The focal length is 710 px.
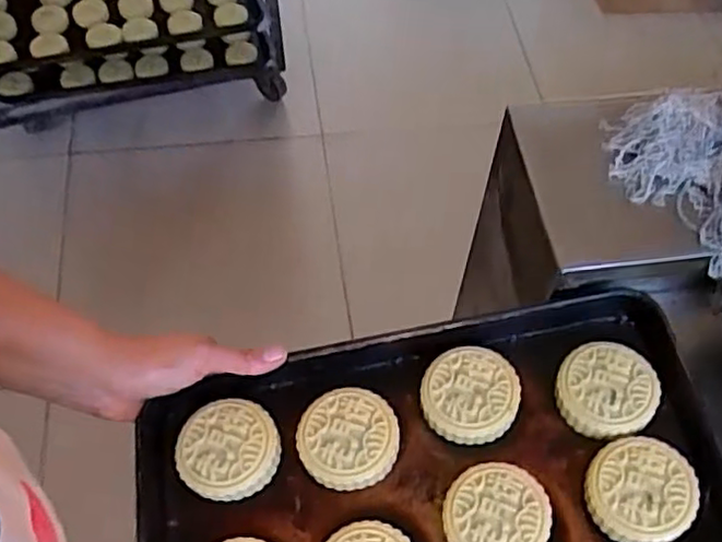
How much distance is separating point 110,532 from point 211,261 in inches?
43.18

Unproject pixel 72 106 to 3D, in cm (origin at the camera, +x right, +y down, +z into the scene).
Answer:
(-64.5, -36.7, 166.1)

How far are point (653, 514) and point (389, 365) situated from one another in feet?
0.705

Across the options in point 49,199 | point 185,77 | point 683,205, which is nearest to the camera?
point 683,205

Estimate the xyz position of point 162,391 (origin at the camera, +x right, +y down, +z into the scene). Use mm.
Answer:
(-134, 83, 487)

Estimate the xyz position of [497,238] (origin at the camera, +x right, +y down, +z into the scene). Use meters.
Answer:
(0.147, -0.034, 0.751)

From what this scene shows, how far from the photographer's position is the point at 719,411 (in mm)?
502

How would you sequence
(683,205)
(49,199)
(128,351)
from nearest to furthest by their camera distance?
(128,351)
(683,205)
(49,199)

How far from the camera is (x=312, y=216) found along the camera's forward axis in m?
1.880

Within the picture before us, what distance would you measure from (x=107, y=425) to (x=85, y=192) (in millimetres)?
1025

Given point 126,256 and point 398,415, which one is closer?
point 398,415

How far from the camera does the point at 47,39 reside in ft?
4.986

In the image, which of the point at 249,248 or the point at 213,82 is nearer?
the point at 213,82

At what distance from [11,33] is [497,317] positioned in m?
1.381

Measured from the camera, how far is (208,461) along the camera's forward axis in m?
0.496

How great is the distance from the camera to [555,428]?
51.1 centimetres

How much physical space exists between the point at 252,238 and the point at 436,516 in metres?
1.488

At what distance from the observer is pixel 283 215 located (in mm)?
1876

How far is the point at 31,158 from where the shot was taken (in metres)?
1.748

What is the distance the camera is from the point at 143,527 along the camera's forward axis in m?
0.486

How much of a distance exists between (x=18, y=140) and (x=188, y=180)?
0.389m

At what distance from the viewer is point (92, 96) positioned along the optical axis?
163.5 centimetres
